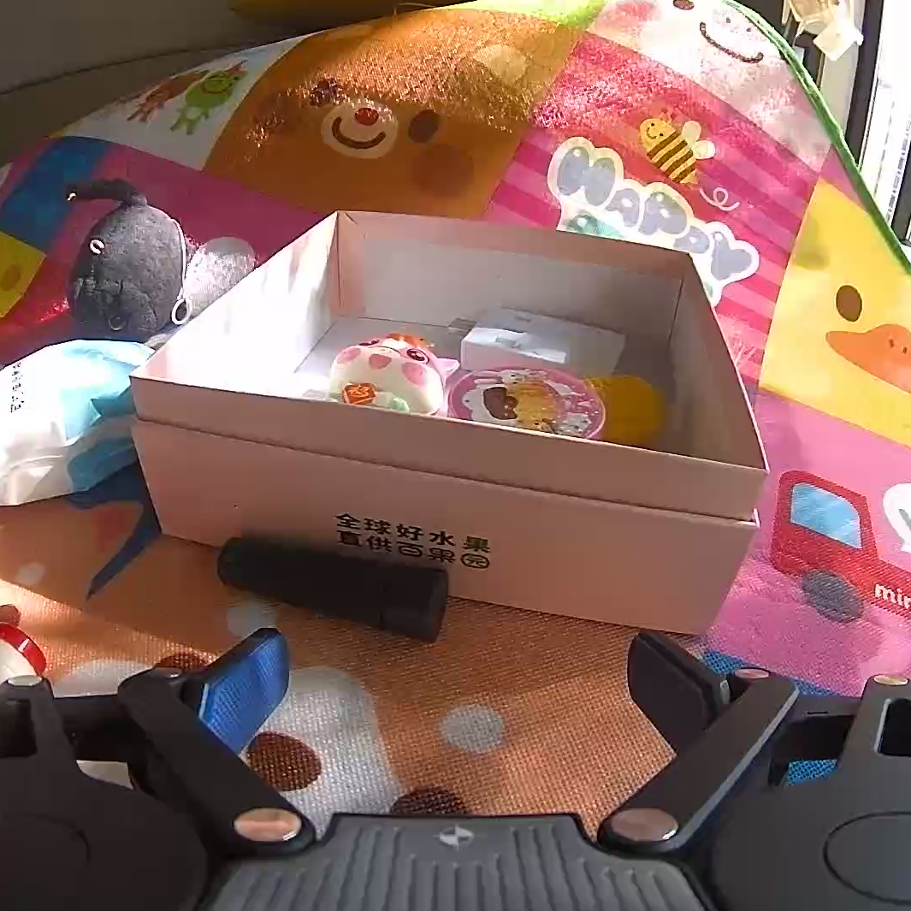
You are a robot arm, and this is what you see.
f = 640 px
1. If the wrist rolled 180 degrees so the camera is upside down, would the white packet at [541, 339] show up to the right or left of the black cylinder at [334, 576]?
left
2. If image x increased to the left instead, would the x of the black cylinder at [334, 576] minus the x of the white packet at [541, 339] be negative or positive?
positive
